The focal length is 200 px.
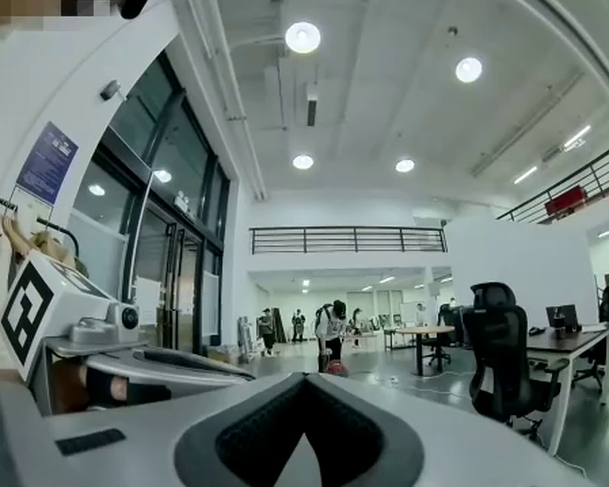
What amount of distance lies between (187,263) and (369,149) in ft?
19.12

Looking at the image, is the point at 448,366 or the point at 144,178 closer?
the point at 144,178

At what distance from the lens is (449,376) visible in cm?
237.4

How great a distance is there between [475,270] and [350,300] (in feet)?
13.74

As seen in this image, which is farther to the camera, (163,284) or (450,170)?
(450,170)

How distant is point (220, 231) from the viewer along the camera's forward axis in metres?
4.80

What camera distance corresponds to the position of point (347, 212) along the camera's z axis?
260.28 inches

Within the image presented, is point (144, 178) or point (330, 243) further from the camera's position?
point (330, 243)

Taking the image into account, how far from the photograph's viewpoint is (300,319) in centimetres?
705.7

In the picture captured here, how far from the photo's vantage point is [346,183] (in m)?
6.91

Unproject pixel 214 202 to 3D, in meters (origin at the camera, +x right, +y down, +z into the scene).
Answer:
(-2.121, -1.008, 4.720)

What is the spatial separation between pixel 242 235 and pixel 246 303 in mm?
1847

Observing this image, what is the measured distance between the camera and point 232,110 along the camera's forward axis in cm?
397.8

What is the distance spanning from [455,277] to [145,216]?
24.472ft

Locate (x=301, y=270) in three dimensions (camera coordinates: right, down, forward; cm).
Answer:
(-8.1, 76.8, 582.2)

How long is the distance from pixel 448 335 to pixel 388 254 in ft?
10.10

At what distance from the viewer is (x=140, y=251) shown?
204.4 cm

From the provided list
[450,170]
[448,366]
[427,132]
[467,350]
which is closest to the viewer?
[448,366]

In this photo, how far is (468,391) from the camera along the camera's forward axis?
1.75 meters

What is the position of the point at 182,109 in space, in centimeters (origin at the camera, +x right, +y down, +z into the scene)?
(-207.3, -239.3, 301.7)

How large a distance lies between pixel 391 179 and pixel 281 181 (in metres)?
3.81

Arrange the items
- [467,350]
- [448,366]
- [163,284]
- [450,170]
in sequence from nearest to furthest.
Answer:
1. [163,284]
2. [448,366]
3. [467,350]
4. [450,170]

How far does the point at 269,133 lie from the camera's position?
5268 millimetres
